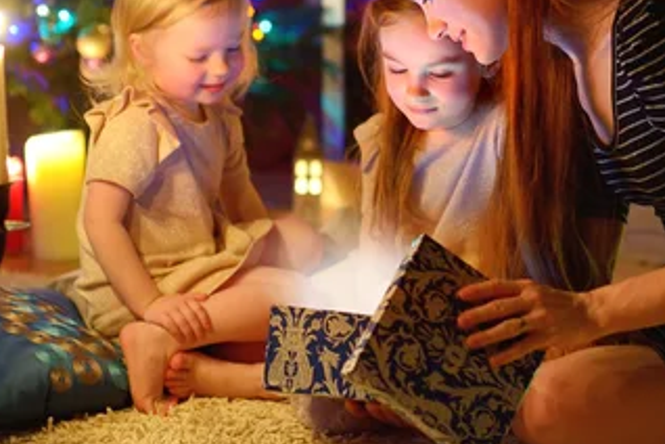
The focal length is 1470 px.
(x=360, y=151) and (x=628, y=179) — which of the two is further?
(x=360, y=151)

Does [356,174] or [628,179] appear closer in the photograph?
[628,179]

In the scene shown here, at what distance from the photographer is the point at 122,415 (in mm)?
2085

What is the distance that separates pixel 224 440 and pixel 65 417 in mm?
264

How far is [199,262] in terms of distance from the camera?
7.43 feet

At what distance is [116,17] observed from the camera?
235cm

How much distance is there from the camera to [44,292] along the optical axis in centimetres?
244

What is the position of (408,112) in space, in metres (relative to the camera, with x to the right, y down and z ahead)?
(0.11, -0.15, 2.03)

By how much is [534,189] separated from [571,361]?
0.22 m

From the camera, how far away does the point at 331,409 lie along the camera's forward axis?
1.96 m

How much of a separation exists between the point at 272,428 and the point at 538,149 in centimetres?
53

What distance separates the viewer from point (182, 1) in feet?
7.37

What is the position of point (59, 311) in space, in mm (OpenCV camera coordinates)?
(-425, 138, 2338)

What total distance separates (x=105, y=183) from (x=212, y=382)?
13.6 inches

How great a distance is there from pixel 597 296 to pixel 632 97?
0.23 metres

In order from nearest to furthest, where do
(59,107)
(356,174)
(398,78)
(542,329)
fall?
(542,329) → (398,78) → (356,174) → (59,107)

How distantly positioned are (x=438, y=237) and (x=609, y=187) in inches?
12.1

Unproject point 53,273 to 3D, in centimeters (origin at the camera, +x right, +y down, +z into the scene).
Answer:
(-58, 11, 311)

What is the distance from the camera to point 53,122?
3.70 meters

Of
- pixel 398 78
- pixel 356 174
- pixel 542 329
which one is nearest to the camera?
pixel 542 329

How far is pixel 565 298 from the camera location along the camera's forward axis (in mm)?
1633

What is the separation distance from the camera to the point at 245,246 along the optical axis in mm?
2331
